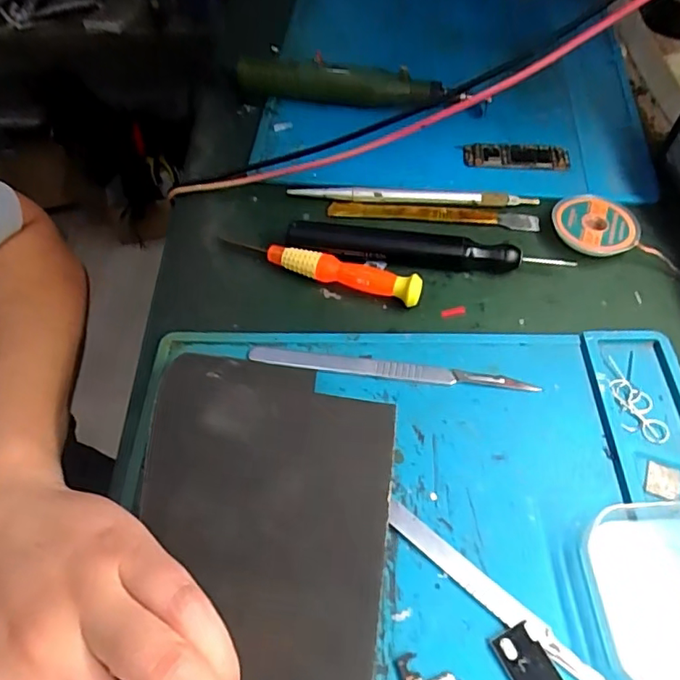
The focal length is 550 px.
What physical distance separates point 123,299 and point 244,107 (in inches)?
41.84

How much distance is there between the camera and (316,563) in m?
0.203

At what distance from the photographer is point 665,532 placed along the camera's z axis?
0.212 metres

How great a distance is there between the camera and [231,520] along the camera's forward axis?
0.208 metres

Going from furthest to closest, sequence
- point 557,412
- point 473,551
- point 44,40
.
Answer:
1. point 44,40
2. point 557,412
3. point 473,551

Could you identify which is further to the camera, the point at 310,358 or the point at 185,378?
the point at 310,358

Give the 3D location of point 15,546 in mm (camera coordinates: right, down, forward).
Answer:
(-113, 72, 190)

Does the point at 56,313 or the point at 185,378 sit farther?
the point at 56,313

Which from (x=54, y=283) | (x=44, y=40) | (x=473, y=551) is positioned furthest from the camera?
(x=44, y=40)

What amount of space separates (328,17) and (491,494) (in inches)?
22.89

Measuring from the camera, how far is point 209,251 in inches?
12.16

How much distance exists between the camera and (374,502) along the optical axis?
0.203 metres

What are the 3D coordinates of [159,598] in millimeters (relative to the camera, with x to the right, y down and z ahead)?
(-58, 84, 177)

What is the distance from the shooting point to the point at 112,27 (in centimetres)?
88.2

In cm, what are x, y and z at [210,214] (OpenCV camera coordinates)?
(-7.6, -7.4, 32.1)

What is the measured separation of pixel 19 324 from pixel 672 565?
1.052 ft

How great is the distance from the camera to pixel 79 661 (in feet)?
0.545

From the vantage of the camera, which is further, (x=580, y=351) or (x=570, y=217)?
(x=570, y=217)

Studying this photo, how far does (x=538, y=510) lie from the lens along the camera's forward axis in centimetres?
22.3

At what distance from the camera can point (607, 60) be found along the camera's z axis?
1.238ft

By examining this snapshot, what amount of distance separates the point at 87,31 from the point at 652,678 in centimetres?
109.5

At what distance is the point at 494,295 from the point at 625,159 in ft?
0.469

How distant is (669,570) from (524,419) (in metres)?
0.077
